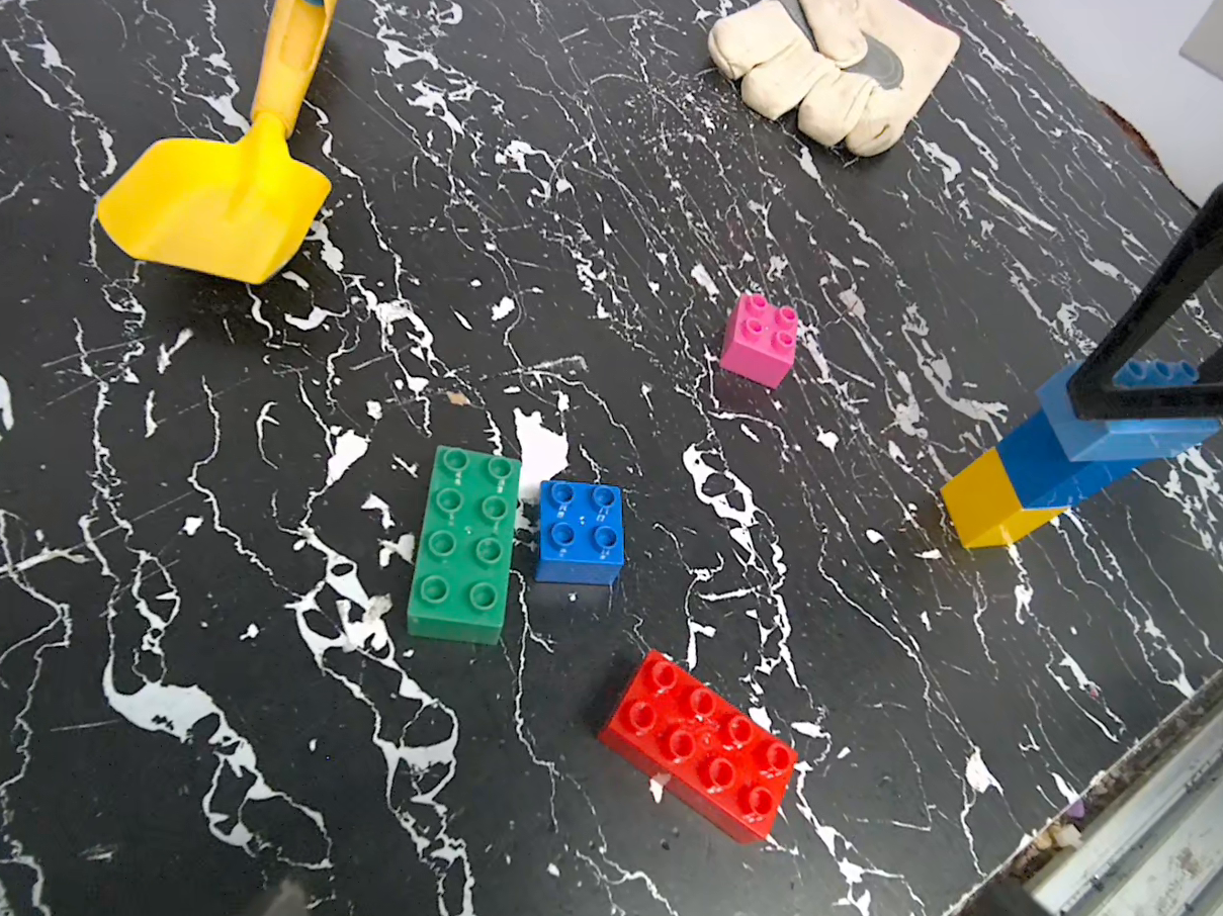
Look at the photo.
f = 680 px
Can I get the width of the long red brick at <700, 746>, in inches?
About 1.3 in
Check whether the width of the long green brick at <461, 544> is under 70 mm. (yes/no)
Yes
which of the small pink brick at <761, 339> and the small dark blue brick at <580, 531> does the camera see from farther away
The small pink brick
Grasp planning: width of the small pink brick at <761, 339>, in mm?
About 35 mm
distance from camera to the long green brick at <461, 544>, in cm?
About 23.6 cm
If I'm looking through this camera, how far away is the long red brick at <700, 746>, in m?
About 0.232 m
